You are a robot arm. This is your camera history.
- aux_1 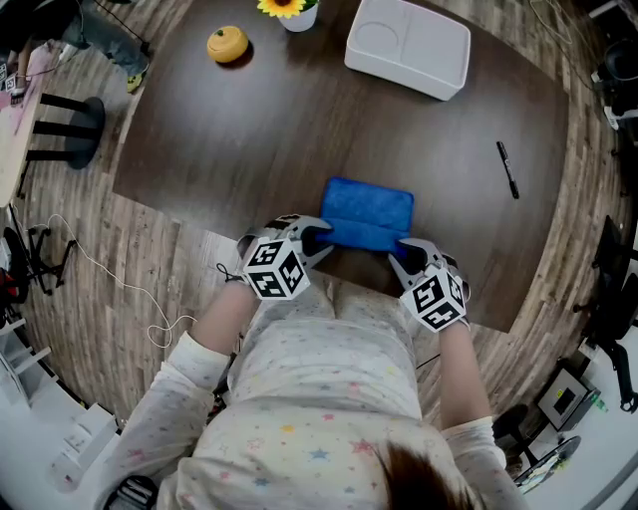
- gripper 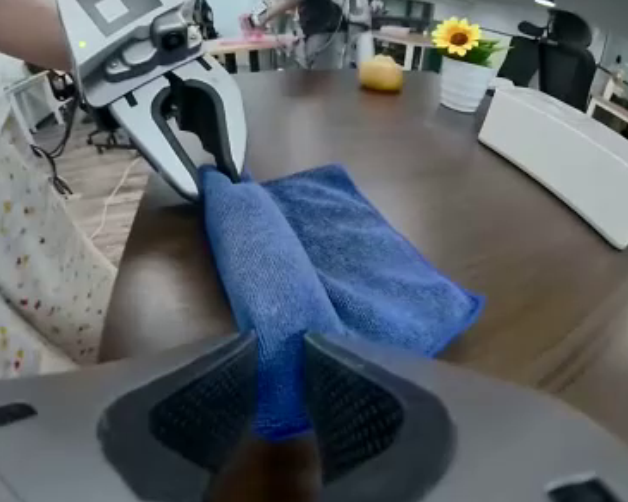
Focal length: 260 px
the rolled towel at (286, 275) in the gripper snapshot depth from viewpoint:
13.5 centimeters.
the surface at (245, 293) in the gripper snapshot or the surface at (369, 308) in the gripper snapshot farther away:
The surface at (369, 308) in the gripper snapshot.
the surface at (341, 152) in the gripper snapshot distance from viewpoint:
29.6 centimeters.
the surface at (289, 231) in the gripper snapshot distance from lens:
15.3 centimeters.
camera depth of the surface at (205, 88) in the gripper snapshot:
16.7 centimeters.
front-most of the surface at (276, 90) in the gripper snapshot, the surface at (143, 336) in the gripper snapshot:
The surface at (143, 336) in the gripper snapshot.
